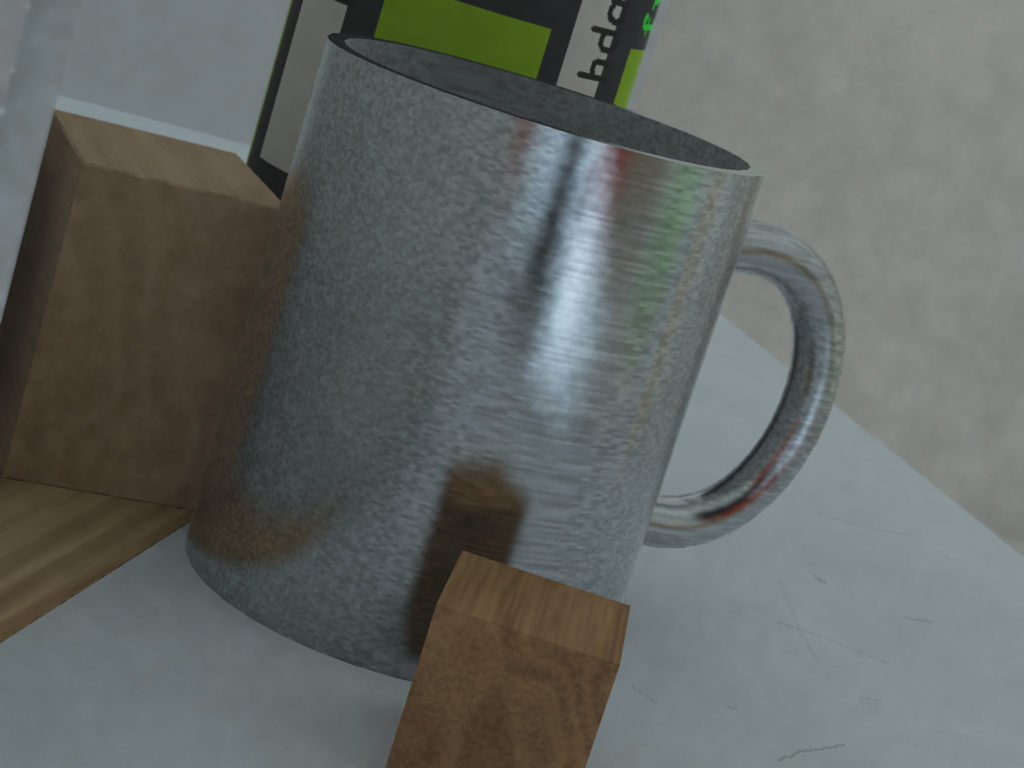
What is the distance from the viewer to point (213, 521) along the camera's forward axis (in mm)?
348

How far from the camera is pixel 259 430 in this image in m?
0.34

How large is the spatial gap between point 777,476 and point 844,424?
0.845 feet

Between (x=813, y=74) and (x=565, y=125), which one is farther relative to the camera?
(x=813, y=74)

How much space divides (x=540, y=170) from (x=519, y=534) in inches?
2.34

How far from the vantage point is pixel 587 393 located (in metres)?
0.33

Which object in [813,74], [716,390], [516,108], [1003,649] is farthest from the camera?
[813,74]

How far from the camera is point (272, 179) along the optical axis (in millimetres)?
429

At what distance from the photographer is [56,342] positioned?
36.1 centimetres

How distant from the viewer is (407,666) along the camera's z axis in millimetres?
333

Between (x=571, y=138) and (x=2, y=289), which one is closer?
(x=2, y=289)

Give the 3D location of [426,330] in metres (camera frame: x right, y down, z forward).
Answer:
(-0.013, -0.008, 0.321)

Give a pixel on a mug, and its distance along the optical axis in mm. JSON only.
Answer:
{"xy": [486, 350], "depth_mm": 320}

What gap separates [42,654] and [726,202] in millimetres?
128

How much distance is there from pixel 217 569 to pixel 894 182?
3037 millimetres

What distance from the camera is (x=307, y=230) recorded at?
1.093 ft

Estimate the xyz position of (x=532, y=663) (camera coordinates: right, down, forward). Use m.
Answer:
(0.003, 0.040, 0.291)

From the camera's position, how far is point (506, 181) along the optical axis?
0.31m
